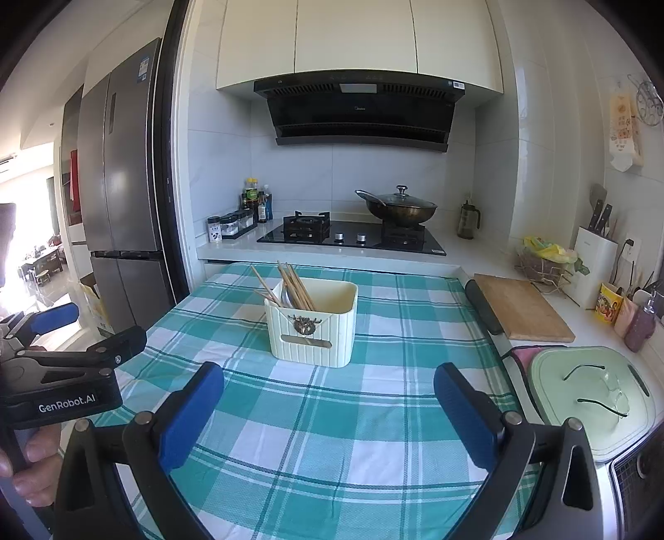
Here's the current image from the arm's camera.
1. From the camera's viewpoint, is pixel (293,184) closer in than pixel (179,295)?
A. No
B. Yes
A
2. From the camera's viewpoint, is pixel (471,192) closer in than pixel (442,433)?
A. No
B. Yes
A
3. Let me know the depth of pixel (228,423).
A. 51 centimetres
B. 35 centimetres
B
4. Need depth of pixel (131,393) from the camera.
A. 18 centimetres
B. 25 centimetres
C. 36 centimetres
C
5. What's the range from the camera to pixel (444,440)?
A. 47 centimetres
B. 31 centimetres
B
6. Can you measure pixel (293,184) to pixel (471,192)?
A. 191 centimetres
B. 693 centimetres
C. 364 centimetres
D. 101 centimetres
D
